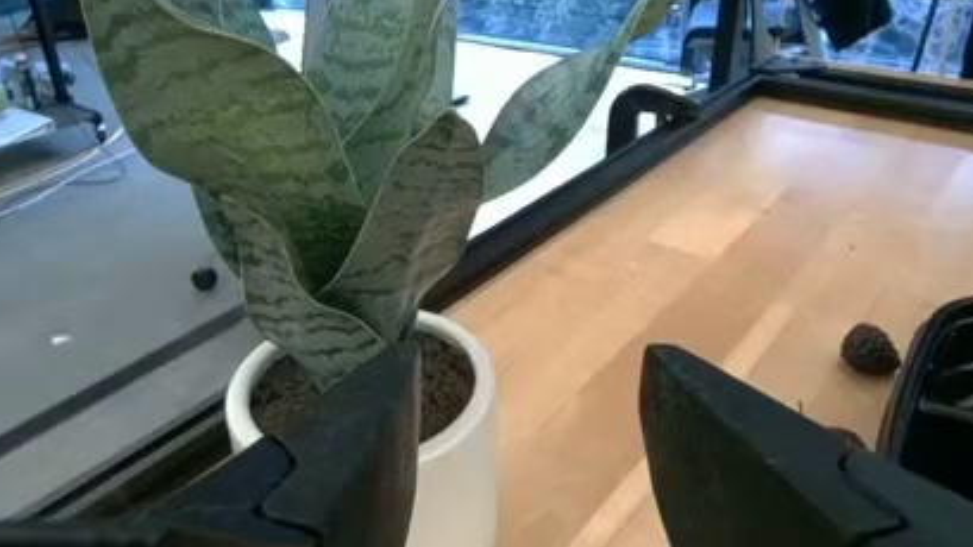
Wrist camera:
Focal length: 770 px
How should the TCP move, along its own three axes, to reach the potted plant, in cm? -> left by 4.3, up by 0.9, forward by 8.8
